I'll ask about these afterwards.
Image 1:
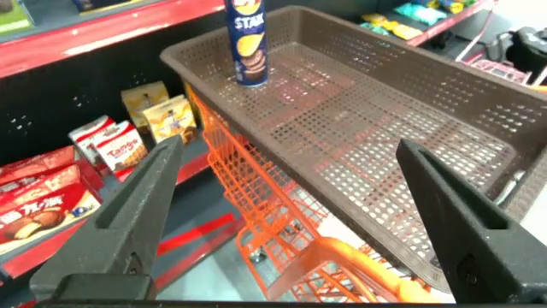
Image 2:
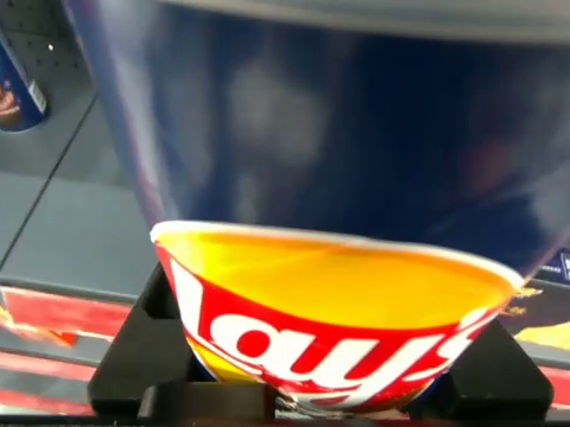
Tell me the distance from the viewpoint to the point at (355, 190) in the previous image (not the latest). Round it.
Somewhere near 15 in.

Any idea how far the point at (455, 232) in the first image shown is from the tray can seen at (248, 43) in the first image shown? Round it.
The distance is about 18 in.

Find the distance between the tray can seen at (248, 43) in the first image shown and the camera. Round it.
That's 19 in.

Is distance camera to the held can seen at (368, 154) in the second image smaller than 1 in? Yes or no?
No.

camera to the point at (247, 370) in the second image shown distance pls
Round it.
Roughly 3 in from the viewpoint.

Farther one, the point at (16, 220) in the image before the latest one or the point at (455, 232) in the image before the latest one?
That's the point at (16, 220) in the image before the latest one.

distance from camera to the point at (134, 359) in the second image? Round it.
That's 3 in.

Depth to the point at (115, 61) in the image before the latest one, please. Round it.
Somewhere near 29 in.

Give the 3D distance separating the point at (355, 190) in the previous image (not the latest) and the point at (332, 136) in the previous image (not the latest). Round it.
Somewhere around 4 in.

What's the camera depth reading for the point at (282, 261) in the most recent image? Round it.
It's 2 in away.

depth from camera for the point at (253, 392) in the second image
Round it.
Depth: 3 in.

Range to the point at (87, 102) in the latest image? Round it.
Roughly 18 in from the viewpoint.

